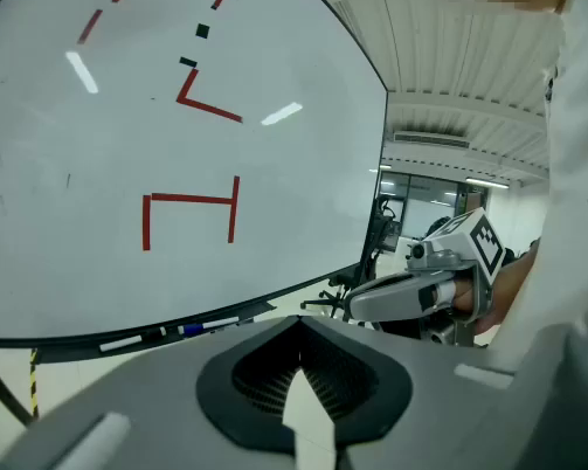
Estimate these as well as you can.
**Estimate the camera's range to the surface at [237, 153].**
About 0.286 m.

**Measure how far the surface at [461, 180] and the surface at [423, 309] are from each other.**
About 4.824 m.

**In this picture, how far from the camera is the surface at [353, 254]?**
About 0.733 m.

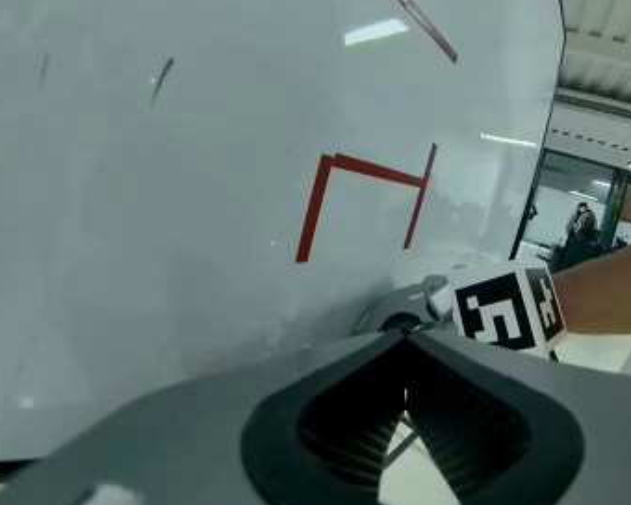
**Estimate the camera's range to the surface at [310, 134].**
About 0.175 m.

**Measure how far the surface at [260, 270] and the surface at [214, 99] are from each other.**
About 0.108 m.

**In this picture, how far from the camera is the surface at [594, 52]?**
About 1.160 m.

